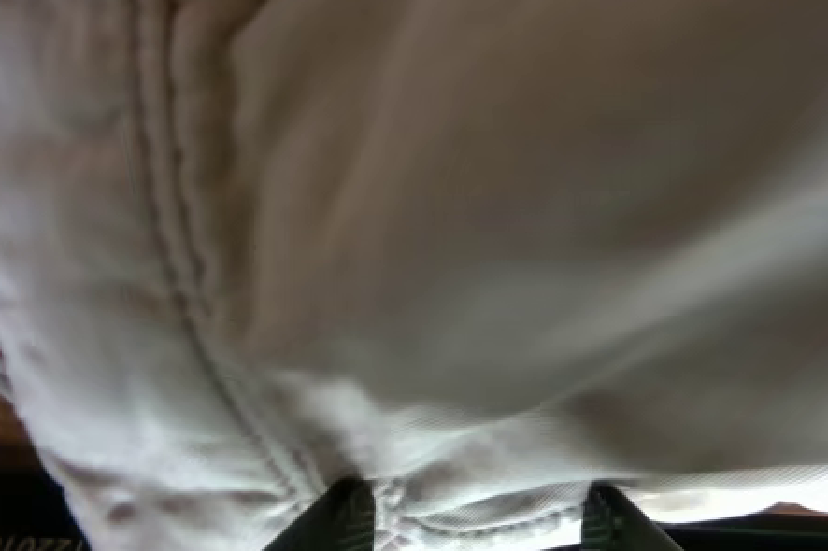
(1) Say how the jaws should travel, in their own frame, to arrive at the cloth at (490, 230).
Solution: right 0.1in, up 1.6in, forward 0.6in
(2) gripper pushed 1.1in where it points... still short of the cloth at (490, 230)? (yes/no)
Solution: no
